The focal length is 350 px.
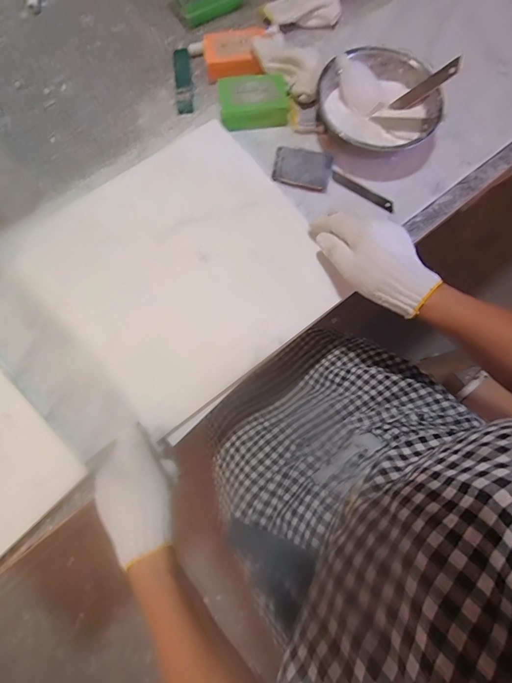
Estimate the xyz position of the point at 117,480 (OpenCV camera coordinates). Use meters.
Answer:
(-0.129, 0.130, 0.331)

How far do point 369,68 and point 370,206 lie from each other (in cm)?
18.9

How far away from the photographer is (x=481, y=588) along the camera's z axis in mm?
153

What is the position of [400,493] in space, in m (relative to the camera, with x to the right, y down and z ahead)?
(0.087, 0.092, 0.213)

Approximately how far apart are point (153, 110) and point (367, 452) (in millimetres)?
546

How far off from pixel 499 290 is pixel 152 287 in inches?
60.06

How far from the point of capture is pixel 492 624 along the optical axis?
0.147 metres

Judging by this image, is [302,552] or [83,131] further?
[83,131]

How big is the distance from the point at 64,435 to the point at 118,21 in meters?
0.624

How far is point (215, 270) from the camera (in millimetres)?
431

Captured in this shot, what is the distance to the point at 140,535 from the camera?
30.0 centimetres

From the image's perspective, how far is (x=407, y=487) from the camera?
0.215m

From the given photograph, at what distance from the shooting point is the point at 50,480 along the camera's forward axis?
0.374m

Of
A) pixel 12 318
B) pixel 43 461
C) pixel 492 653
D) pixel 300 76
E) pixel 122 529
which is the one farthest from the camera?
pixel 300 76

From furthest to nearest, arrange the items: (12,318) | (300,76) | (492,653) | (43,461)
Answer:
(300,76) > (12,318) > (43,461) > (492,653)

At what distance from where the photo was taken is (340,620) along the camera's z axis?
19.0 cm

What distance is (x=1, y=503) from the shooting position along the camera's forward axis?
0.367m

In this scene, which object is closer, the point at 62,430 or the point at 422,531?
the point at 422,531

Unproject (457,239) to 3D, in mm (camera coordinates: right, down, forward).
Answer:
(777, -395, 1366)

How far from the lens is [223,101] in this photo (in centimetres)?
48.0

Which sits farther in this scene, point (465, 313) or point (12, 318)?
point (12, 318)

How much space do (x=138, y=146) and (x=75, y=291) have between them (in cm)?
23.5

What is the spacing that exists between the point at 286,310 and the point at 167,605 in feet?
0.986
